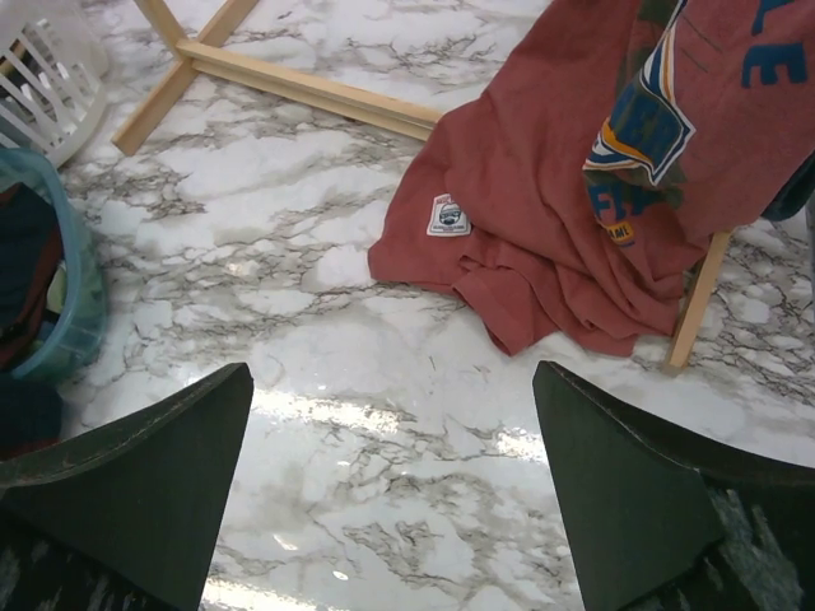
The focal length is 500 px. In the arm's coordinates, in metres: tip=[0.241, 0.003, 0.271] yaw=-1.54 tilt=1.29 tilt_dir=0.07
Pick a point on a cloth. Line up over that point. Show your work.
Cloth: at (643, 126)
Spot straight below the gripper: (456, 467)
Gap right in the picture ≈ 0.126 m
Gap up in the picture ≈ 0.161 m
Picture right, in the arm's axes = (cos(yaw), sin(yaw)) = (cos(-1.54), sin(-1.54)) = (0.031, -1.000)
Picture up, in the arm's axes = (-sin(yaw), cos(yaw)) = (1.000, 0.031)
Move = gap right × picture right + gap up × picture up = 0.126 × (0.031, -1.000) + 0.161 × (1.000, 0.031) = (0.165, -0.121) m
Goal = tip + move = (0.241, 0.003) + (0.165, -0.121) = (0.406, -0.118) m
Distance to move = √(0.165² + (-0.121)²) = 0.205 m
Lined up to begin with (within 0.02 m)? 0.205 ≥ 0.02, so no
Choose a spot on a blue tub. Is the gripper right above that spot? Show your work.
Blue tub: at (69, 349)
Spot straight below the gripper: (456, 467)
Gap right in the picture ≈ -0.315 m
Gap up in the picture ≈ 0.097 m
Picture right, in the arm's axes = (cos(yaw), sin(yaw)) = (cos(-1.54), sin(-1.54)) = (0.031, -1.000)
Picture up, in the arm's axes = (-sin(yaw), cos(yaw)) = (1.000, 0.031)
Move = gap right × picture right + gap up × picture up = -0.315 × (0.031, -1.000) + 0.097 × (1.000, 0.031) = (0.087, 0.318) m
Goal = tip + move = (0.241, 0.003) + (0.087, 0.318) = (0.328, 0.321) m
Distance to move = √(0.087² + 0.318²) = 0.330 m
Lined up (within 0.02 m)? 0.330 ≥ 0.02, so no
